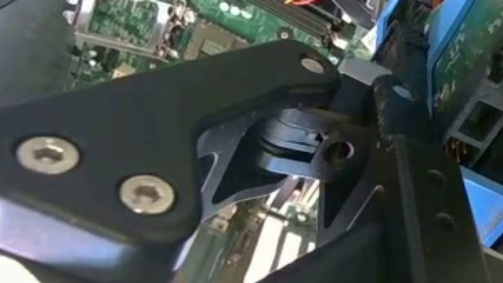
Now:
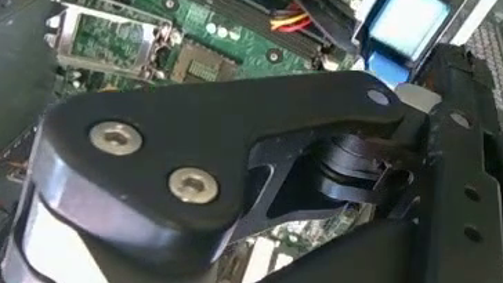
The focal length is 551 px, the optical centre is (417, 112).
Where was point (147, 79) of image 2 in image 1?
[161, 57]
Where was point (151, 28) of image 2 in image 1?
[166, 7]
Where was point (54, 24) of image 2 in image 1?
[73, 0]
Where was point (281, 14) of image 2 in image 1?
out of view
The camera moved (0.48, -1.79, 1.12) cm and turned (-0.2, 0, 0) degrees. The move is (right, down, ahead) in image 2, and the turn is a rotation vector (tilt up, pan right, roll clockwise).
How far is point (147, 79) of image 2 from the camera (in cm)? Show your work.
Match in image 1: (161, 57)
Lens distortion: small
With the camera's turn undone = (161, 57) rotated by (0.2, 0, 0) degrees = (161, 55)
Disparity in y = 55 - 79 = -24 px
Pixels from centre = 55 - 112 = -57 px
Depth = (focal length * move down - pixels from centre * move ahead) / disparity = (551 * (-1.79) - (-57) * 1.12) / (-24) = (-986.29 - (-63.84)) / (-24) = -922.45 / (-24) = 38.4 cm
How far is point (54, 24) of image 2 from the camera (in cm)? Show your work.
Match in image 1: (73, 0)
Lens distortion: too large to triangulate
Depth by eye ~ 34.2 cm
